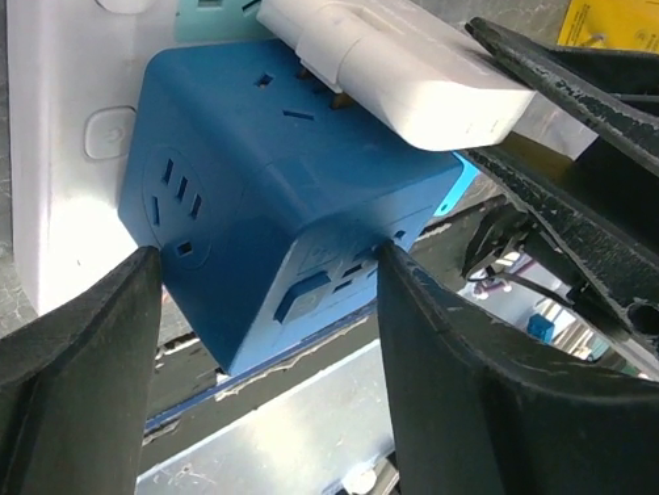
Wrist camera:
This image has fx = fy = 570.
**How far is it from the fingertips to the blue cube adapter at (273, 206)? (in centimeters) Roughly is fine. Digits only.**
4

